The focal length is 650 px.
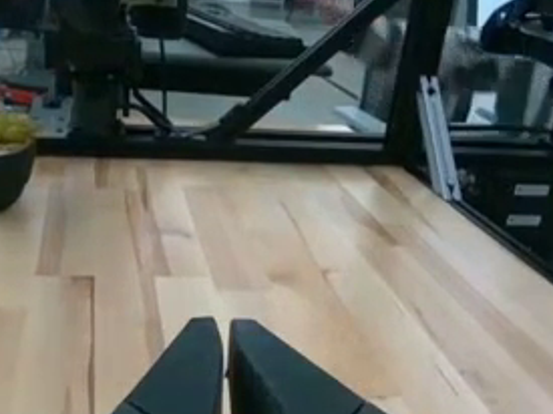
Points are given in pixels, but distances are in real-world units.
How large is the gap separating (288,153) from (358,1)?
0.666 feet

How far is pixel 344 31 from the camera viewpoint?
772mm

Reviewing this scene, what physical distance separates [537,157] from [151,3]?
55.8 centimetres

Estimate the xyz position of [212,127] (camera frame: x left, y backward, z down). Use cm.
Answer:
(7.4, -73.5, -8.9)

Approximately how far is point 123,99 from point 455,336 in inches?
16.92

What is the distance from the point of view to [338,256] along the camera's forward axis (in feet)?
1.762

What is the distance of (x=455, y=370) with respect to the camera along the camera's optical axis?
1.346ft

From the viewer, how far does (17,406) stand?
318mm

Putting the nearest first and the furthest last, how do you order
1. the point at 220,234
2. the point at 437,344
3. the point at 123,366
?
the point at 123,366
the point at 437,344
the point at 220,234

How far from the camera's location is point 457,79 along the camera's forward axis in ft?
2.775

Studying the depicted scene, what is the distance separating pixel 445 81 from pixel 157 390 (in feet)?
2.572

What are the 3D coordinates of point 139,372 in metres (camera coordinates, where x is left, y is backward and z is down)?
(0.077, -0.359, 0.094)

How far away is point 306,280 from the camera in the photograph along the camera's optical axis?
1.596 ft

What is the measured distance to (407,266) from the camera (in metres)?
0.537

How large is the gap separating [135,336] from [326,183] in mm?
357

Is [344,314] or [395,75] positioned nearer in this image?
[344,314]

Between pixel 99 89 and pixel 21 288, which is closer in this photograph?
pixel 21 288

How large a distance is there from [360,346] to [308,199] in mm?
251

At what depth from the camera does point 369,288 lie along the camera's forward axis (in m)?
0.492

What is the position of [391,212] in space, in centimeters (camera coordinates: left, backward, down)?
(-10.7, -65.1, 0.5)

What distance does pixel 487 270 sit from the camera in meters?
0.555

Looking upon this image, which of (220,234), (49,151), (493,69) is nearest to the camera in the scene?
(220,234)

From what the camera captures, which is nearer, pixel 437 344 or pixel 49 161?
pixel 437 344
